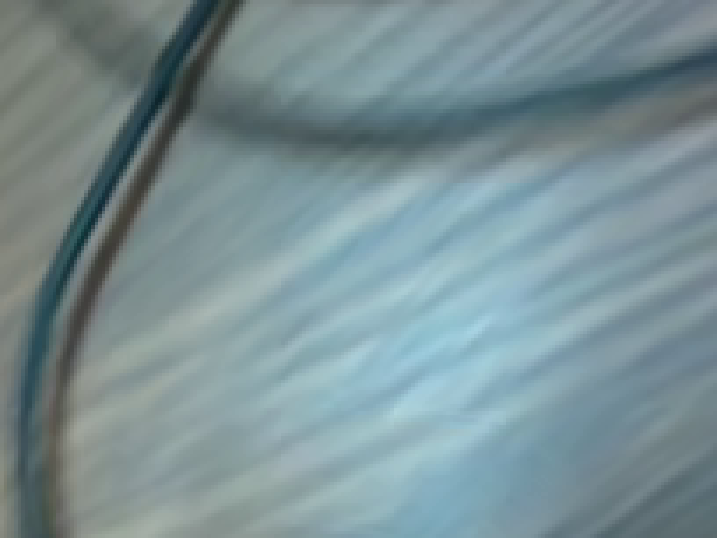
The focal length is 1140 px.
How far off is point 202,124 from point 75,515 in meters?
0.087

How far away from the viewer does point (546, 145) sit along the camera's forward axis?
23.6 centimetres

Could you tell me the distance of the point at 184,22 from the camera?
0.819ft

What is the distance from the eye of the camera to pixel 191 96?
0.247 meters

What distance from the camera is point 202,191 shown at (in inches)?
9.55

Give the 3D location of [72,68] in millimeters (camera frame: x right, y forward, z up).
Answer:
(-63, 251, 45)

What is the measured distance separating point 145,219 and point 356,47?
2.17 inches

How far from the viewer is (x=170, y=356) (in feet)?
0.778

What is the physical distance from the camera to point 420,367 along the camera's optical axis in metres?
0.232

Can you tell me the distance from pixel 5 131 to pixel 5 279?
34mm

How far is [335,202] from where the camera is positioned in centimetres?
23.9

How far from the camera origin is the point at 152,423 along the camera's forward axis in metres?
0.235

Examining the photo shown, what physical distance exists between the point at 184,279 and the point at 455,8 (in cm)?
7.5

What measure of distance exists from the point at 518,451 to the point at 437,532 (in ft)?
0.070

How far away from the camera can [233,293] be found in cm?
23.8

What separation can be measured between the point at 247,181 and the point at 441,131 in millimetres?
39

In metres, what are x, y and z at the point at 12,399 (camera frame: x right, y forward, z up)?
(-0.074, 0.239, -0.028)

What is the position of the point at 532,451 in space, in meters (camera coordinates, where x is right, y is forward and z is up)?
(0.031, 0.227, -0.034)
